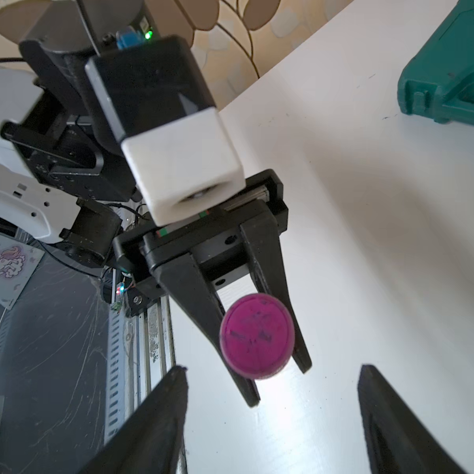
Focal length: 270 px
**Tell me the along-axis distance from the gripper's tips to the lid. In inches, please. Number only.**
1.1

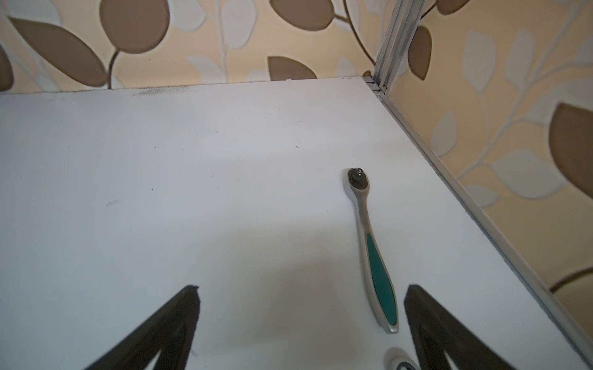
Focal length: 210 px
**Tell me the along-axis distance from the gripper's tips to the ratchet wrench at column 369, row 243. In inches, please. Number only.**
4.3

